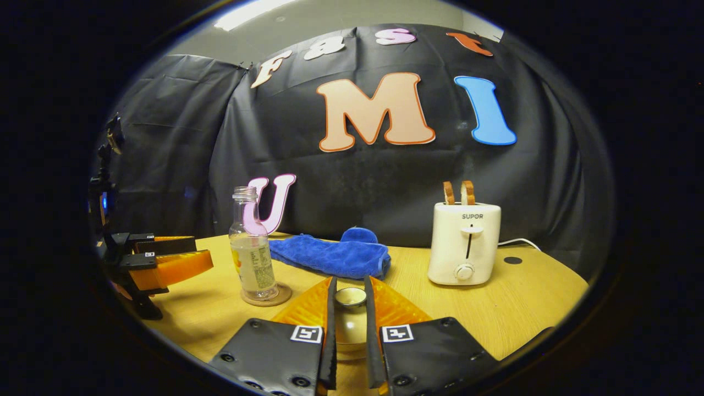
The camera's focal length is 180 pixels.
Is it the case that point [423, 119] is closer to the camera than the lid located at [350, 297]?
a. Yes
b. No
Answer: b.
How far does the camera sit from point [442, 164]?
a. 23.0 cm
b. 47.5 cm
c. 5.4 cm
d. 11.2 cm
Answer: b.
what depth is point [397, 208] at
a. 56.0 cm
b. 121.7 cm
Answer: a.
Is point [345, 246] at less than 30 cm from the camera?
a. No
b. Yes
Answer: a.
